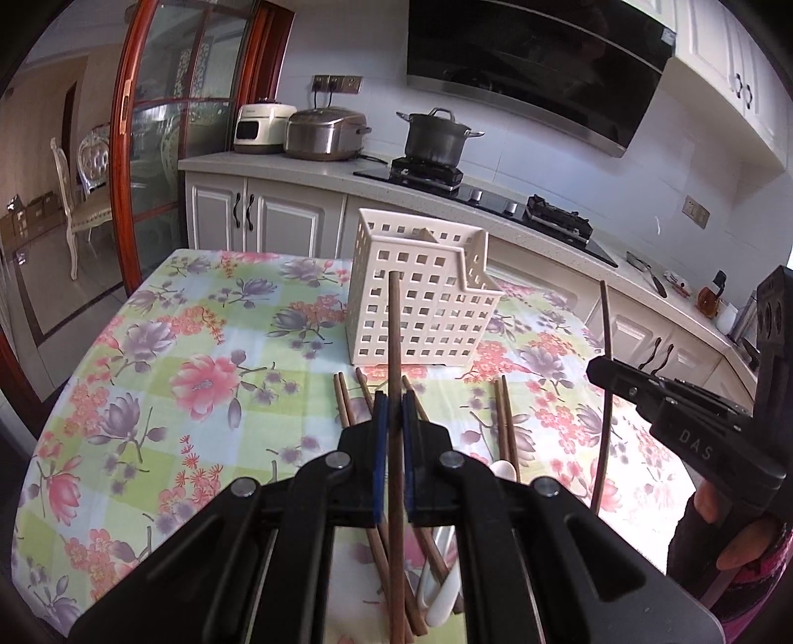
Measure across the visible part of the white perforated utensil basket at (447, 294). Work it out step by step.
Real span: about 16.1 cm
Edge pixels: (416, 363), (434, 218)
Span in pixels = sqrt((434 - 416)^2 + (363 - 218)^2) = 146 px
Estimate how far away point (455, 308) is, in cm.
30.1
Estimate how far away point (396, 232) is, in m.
0.318
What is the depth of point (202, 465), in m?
0.191
